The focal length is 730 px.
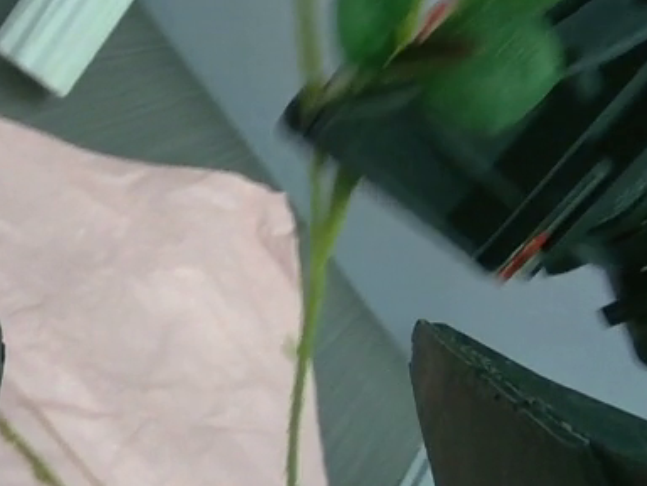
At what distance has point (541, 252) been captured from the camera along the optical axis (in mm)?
250

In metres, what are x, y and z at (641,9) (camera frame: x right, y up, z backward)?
(0.092, 0.069, -0.230)

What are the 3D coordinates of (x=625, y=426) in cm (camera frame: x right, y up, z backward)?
(3.6, -2.2, -9.4)

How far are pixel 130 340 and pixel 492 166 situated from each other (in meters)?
0.437

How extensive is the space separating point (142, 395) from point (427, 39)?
0.463 metres

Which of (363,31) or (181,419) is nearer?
(363,31)

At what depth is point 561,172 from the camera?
0.239 metres

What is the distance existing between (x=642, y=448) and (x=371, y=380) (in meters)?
0.761

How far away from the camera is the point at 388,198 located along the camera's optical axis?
22.3cm

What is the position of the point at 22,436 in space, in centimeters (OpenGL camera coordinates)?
(-21.3, -13.7, -49.0)

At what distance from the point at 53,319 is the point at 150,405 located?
107 millimetres

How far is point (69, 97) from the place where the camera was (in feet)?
2.343

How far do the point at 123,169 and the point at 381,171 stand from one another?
54.3cm

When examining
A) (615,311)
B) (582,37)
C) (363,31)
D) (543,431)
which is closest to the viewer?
(543,431)

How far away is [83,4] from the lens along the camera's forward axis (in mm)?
627

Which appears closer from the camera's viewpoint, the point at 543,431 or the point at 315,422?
the point at 543,431

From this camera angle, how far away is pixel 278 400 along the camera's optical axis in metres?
0.693

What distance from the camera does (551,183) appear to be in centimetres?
24.0

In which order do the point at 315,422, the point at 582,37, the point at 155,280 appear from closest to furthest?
the point at 582,37
the point at 155,280
the point at 315,422

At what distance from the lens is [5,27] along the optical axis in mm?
624

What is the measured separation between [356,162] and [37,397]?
39.9 cm

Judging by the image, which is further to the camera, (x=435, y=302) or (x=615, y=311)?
(x=435, y=302)

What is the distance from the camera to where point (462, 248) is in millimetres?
244
